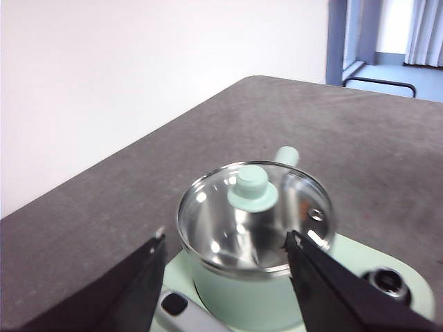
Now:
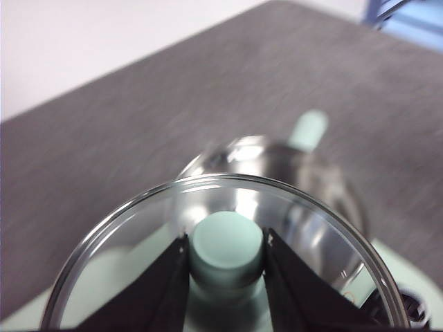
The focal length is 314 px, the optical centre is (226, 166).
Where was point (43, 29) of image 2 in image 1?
[61, 124]
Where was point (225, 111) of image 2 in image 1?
[216, 166]
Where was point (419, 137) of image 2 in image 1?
[382, 161]
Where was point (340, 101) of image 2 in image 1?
[311, 144]
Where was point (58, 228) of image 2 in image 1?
[85, 281]
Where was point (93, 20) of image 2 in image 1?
[99, 112]
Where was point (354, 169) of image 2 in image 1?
[332, 194]
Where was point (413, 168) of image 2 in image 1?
[381, 185]
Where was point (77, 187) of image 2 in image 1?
[98, 245]
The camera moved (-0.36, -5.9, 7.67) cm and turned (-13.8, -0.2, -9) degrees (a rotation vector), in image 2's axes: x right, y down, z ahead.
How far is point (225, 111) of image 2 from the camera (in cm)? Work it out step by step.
In image 1: (216, 166)
Lens distortion: small
Corrected for the turn = (216, 166) rotated by (13.8, 0.2, 9) degrees = (223, 88)
Disparity in y = 88 - 111 = -23 px
Pixels from centre = 88 - 166 = -78 px
Depth = (focal length * move down - pixels from centre * move ahead) / disparity = (314 * (-5.9) - (-78) * 7.67) / (-23) = (-1852.6 - (-598.26)) / (-23) = -1254.34 / (-23) = 54.5 cm
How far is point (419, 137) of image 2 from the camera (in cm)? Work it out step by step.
In image 1: (382, 161)
Lens distortion: small
Corrected for the turn = (382, 161) rotated by (13.8, 0.2, 9) degrees = (392, 110)
Disparity in x = 392 - 419 = -27 px
Pixels from centre = 392 - 226 = 166 px
Depth = (focal length * move right - pixels from centre * move ahead) / disparity = (314 * (-0.36) - 166 * 7.67) / (-27) = (-113.04 - 1273.22) / (-27) = -1386.26 / (-27) = 51.3 cm
